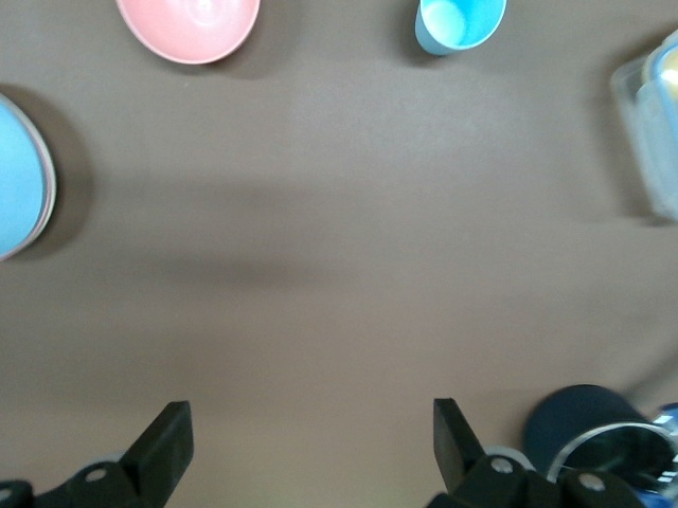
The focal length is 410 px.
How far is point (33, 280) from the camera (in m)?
0.50
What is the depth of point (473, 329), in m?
0.53
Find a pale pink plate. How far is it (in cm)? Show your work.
Position in the image: (184, 31)
Opposite edges: (132, 32), (249, 32)
Apparent size = 249 - 132 = 117 px
Physical size ≈ 11.3 cm
Distance from the camera = focal length · physical size / apparent size = 410 · 11.3 / 117 = 39.6 cm
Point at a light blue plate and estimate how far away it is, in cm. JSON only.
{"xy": [27, 169], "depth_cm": 44.5}
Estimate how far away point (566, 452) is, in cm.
48.4
